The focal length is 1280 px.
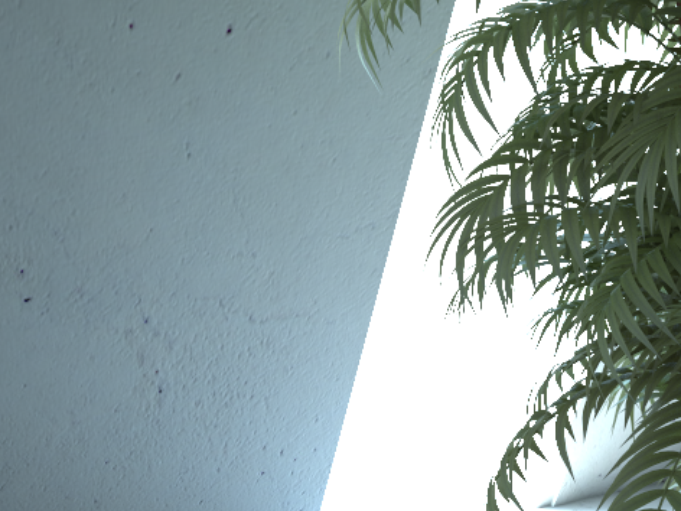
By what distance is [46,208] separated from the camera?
2.25 metres

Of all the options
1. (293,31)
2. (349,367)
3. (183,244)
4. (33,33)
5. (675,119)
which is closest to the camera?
(675,119)

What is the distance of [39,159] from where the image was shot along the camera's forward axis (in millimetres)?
2176

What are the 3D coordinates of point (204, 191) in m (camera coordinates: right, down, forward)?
(-0.24, -0.12, 2.34)

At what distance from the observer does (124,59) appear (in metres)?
2.10

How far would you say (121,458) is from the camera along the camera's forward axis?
275 cm

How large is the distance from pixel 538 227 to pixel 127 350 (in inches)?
59.0

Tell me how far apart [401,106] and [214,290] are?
52 centimetres

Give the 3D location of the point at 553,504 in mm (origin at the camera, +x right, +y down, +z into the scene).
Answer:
(586, 685, 3490)

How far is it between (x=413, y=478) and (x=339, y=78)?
1.71m

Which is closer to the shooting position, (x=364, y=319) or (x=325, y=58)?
(x=325, y=58)

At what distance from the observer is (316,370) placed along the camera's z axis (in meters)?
2.78

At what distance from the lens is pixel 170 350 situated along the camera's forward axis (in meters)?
2.58

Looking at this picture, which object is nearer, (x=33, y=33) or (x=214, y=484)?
(x=33, y=33)

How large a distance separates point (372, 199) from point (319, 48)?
390mm

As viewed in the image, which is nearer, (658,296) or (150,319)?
(658,296)

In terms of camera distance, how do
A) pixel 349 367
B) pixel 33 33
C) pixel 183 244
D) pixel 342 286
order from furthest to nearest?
pixel 349 367 > pixel 342 286 > pixel 183 244 > pixel 33 33

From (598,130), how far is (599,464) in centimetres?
231

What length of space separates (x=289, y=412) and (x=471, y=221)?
164 centimetres

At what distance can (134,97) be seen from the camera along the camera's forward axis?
2.16 metres

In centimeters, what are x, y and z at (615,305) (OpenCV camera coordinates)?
(27, 5, 126)

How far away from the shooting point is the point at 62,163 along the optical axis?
2.20 meters

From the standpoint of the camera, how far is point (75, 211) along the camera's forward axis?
2.27 metres
